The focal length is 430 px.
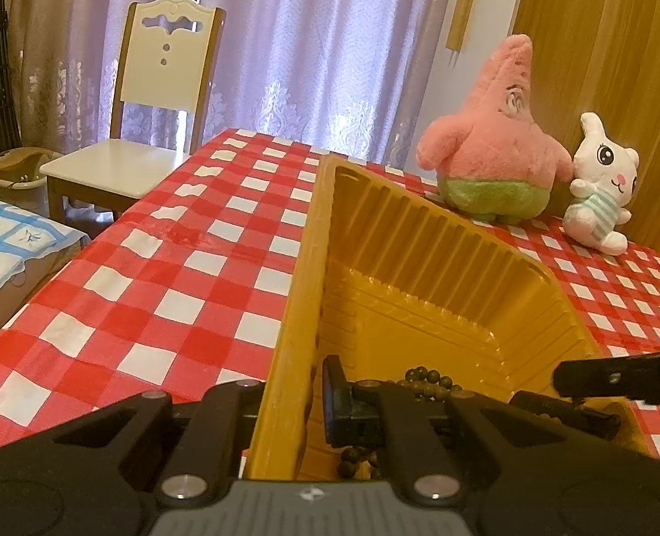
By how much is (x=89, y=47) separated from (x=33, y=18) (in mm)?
382

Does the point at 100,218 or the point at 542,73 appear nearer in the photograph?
the point at 542,73

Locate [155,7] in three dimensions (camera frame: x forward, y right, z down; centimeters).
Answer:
(119.2, -59.0, -89.2)

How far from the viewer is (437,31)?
1.209 metres

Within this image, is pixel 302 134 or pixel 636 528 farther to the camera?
pixel 302 134

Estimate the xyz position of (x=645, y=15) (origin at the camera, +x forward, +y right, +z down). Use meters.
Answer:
(0.433, 0.484, -0.375)

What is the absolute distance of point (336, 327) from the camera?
0.840 feet

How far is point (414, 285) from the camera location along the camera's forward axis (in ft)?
1.057

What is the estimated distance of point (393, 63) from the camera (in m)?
1.288

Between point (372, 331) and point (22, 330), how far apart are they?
0.720 feet

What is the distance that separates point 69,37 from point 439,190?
1.607 metres

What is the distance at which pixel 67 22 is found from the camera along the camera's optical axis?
4.160 feet

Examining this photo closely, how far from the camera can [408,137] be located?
1393mm

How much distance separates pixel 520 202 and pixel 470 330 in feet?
0.810

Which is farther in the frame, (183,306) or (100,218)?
(100,218)

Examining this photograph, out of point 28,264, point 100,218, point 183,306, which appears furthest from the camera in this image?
point 100,218

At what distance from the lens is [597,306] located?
1.345 feet

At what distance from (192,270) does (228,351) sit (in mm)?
84

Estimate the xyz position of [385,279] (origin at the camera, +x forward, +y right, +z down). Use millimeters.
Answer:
(320, 41, 9)

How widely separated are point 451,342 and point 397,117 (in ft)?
3.982

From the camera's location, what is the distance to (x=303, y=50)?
1310 millimetres

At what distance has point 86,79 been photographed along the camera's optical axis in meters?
1.378

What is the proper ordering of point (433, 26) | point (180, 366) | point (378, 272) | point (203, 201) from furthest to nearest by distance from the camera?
point (433, 26)
point (203, 201)
point (378, 272)
point (180, 366)
